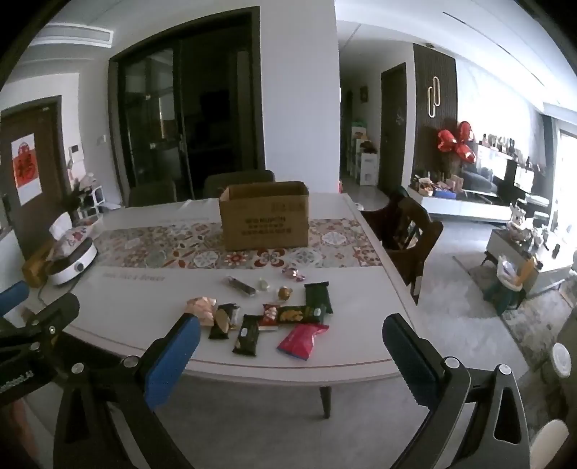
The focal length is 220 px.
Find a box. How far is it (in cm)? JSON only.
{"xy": [261, 215], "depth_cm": 55.1}
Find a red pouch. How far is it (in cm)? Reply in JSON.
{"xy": [297, 344], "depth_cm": 32.9}
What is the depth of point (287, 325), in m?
0.38
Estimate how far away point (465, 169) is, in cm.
212.9
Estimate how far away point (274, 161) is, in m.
1.65
